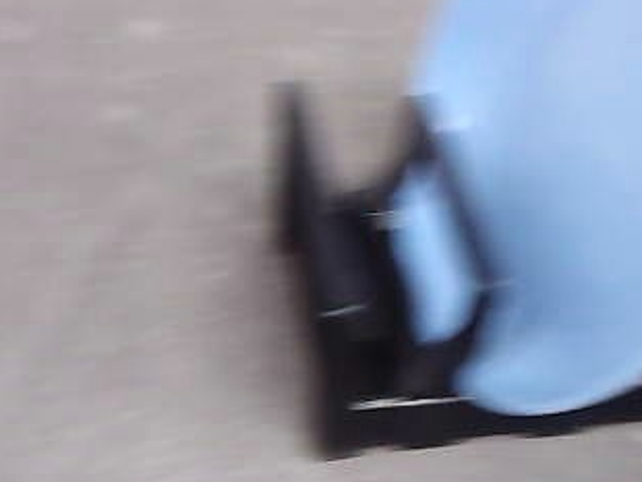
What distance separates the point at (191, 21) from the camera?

53.4 cm, roughly.

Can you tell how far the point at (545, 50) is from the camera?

Roughly 37.7 cm from the viewpoint.

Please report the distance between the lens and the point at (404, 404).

Close to 32.8 cm.

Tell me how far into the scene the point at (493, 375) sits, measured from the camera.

The camera is 32.8 cm from the point at (493, 375).

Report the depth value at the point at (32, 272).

The camera is 39.3 cm from the point at (32, 272).

